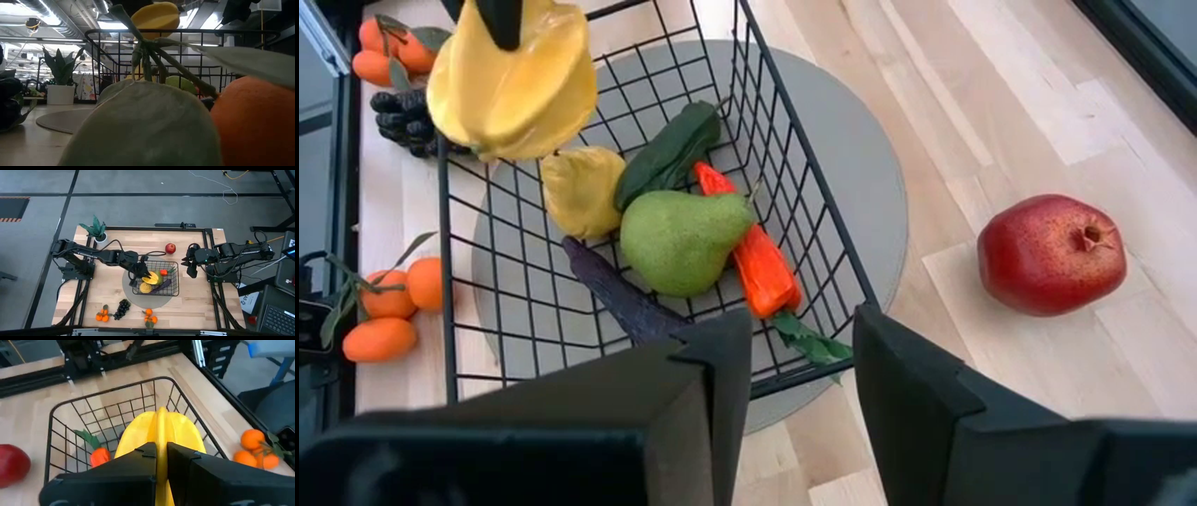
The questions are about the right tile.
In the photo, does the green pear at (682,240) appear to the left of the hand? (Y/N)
Y
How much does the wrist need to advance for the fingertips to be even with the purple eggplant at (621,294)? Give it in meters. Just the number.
0.208
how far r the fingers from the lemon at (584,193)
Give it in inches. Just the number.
10.5
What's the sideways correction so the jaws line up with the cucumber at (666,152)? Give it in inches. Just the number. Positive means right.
-3.0
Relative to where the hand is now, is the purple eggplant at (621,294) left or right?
left
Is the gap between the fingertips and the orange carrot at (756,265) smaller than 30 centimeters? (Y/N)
Y
